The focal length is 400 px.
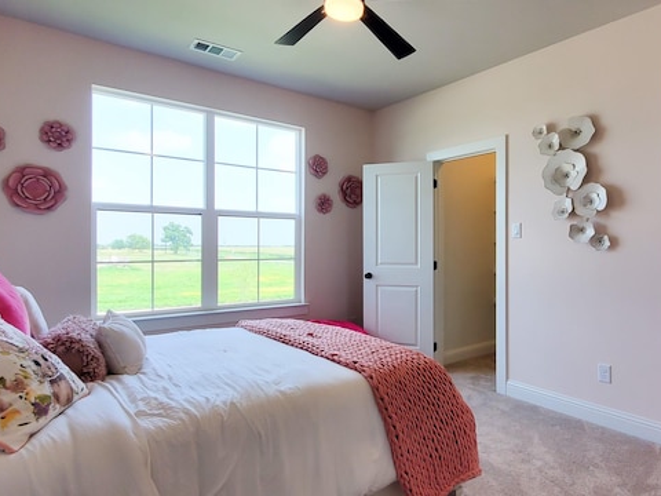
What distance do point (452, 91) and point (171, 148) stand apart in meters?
2.51

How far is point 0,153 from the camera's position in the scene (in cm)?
248

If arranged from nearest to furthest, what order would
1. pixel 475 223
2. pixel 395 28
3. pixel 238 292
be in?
pixel 395 28 → pixel 238 292 → pixel 475 223

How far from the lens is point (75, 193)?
9.00ft

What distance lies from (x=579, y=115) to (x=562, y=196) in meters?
0.56

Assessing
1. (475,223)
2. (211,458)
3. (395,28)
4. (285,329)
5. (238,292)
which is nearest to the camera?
(211,458)

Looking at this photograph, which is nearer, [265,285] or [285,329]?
[285,329]

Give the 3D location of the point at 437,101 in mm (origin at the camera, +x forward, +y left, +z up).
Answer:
(3845, -982, 1365)

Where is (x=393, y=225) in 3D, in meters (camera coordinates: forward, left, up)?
(3.97, -0.60, 0.22)

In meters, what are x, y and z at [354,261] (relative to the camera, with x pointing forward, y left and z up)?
(4.35, -0.25, -0.14)

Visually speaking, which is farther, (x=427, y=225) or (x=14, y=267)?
(x=427, y=225)

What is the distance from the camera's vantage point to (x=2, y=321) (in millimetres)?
1207

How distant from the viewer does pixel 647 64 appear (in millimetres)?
2626

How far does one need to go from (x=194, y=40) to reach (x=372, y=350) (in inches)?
98.2

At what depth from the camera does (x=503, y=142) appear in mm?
3324

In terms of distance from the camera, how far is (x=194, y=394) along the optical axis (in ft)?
4.32

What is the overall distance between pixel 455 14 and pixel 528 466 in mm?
2664

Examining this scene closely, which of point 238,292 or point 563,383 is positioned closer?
point 563,383

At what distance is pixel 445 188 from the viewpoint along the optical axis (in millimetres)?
4182

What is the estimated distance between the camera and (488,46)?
3.03 metres

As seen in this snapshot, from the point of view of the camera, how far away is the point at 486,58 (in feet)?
10.6

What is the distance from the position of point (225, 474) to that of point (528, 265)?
276 cm

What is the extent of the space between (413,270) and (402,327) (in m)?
0.55
